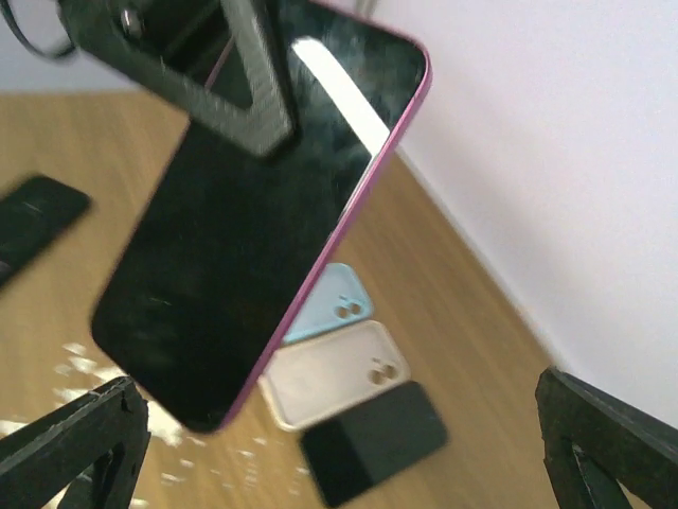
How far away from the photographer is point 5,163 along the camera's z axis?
0.460 metres

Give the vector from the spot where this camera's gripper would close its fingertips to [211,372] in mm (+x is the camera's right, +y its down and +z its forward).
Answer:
(-42, 5, 39)

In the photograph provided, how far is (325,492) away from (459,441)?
6.10 inches

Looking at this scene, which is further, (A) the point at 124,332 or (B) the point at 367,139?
(A) the point at 124,332

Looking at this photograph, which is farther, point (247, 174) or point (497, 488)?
point (497, 488)

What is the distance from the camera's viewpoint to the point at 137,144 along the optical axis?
0.538 meters

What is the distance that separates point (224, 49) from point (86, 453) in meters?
0.125

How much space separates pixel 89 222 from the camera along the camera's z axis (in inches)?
17.66

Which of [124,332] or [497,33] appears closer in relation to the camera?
[124,332]

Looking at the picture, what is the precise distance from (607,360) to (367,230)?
0.339 m

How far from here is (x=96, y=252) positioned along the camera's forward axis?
0.431 metres

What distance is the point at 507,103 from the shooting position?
540 mm

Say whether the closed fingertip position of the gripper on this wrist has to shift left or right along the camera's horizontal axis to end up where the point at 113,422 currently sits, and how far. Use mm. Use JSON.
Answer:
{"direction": "left", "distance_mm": 46}

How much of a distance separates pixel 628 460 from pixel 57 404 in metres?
0.403

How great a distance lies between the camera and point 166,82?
13.5cm

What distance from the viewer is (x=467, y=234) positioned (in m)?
0.640

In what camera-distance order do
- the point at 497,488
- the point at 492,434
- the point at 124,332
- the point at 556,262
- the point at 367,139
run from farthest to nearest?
the point at 556,262
the point at 492,434
the point at 497,488
the point at 124,332
the point at 367,139

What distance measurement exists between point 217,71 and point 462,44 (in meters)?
0.547

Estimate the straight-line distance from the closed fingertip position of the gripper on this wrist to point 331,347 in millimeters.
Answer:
354

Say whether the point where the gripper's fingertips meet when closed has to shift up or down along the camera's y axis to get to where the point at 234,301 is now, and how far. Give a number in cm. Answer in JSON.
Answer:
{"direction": "up", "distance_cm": 1.8}

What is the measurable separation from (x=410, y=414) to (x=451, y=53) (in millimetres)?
498

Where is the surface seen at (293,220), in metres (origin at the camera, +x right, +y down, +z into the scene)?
(-0.015, -0.011, 0.130)

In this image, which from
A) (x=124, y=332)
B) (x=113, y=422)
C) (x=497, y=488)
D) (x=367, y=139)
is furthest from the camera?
(x=497, y=488)

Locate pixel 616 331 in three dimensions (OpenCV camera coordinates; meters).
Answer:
(0.326, 0.089, 0.485)

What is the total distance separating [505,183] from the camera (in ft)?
1.872

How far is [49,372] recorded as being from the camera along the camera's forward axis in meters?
0.352

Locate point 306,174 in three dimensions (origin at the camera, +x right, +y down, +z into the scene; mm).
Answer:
(-11, -26, 130)
